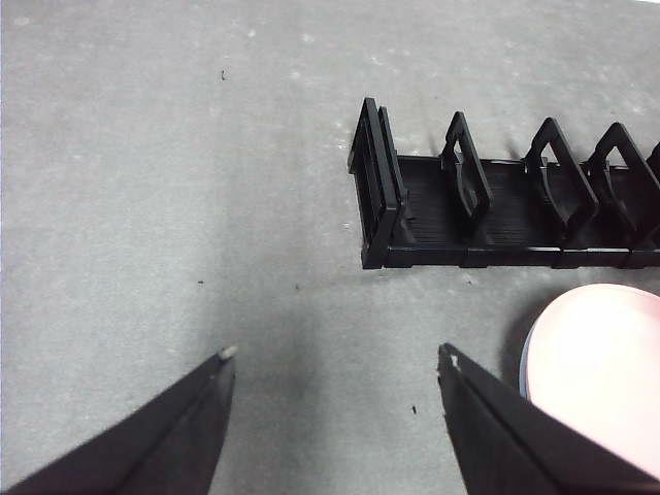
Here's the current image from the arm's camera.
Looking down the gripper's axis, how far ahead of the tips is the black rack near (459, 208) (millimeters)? 293 millimeters more.
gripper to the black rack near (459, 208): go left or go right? right
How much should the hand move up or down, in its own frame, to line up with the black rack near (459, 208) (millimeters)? The gripper should go 41 millimeters down.
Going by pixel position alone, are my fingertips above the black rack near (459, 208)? No.
